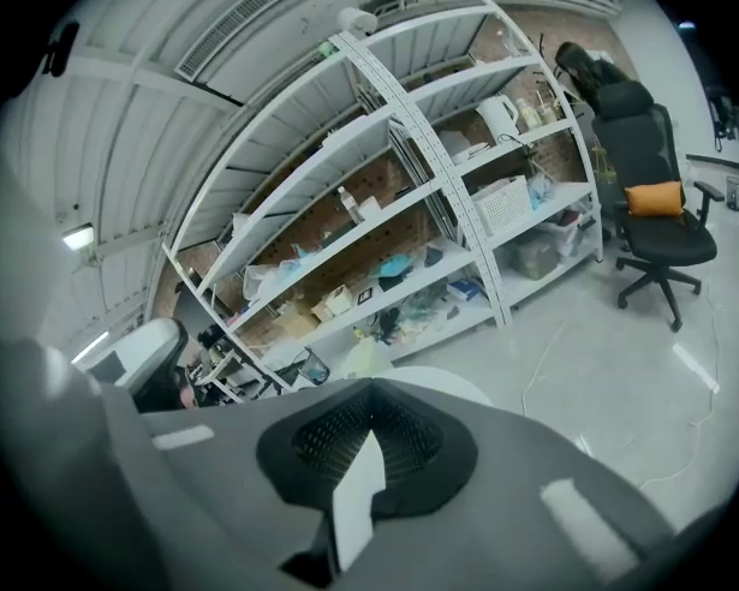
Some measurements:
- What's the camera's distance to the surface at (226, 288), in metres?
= 1.96
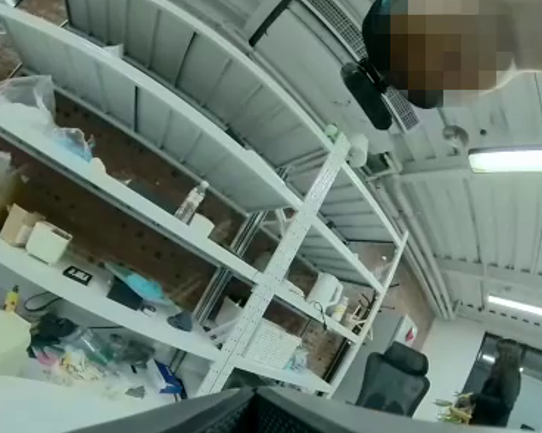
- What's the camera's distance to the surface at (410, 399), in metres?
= 1.06
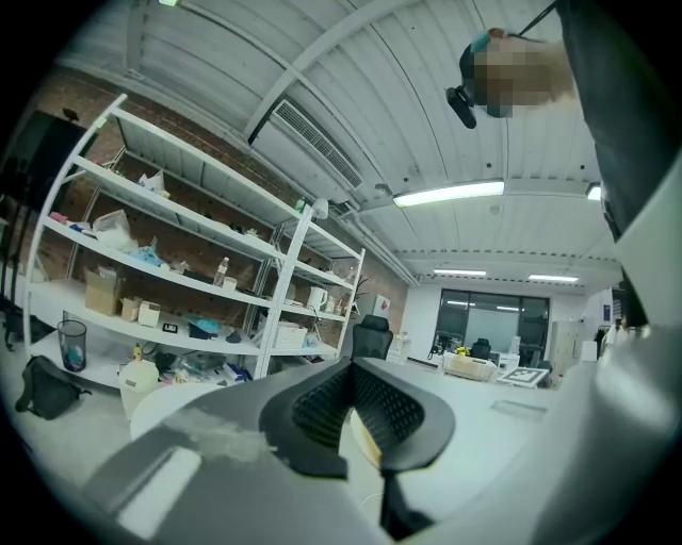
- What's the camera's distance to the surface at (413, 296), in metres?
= 5.33
